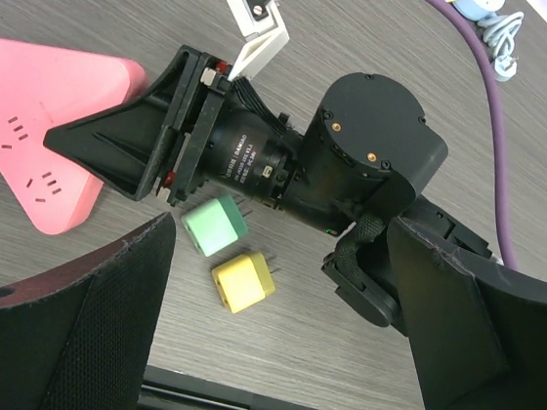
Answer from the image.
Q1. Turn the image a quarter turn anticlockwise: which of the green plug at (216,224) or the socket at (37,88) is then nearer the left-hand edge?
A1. the socket

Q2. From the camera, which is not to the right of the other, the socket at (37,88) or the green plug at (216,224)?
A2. the socket

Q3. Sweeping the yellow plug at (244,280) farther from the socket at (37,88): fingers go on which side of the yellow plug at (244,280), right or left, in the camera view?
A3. left

